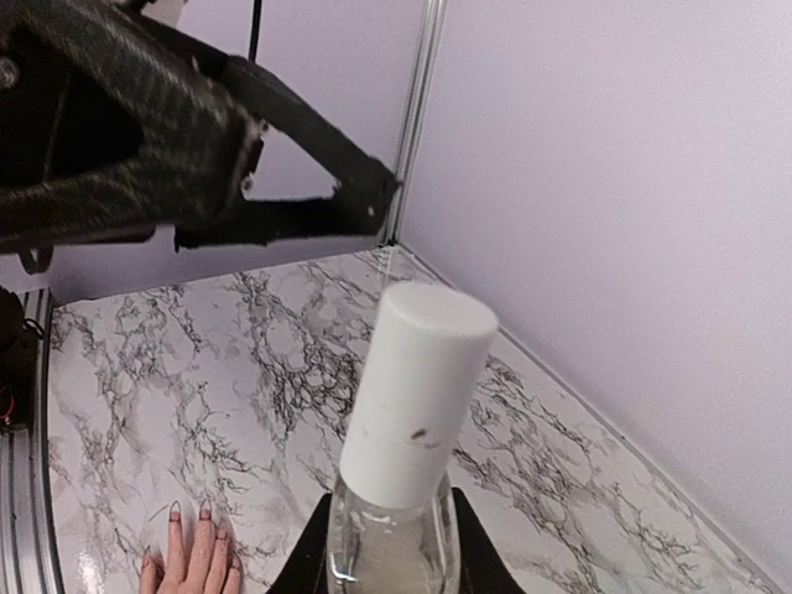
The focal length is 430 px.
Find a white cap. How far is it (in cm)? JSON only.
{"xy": [436, 333], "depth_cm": 5.0}
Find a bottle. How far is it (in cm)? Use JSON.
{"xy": [391, 532], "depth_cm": 6.3}
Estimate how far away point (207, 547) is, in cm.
31.7
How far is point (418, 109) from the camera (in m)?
0.828
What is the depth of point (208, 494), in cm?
38.9
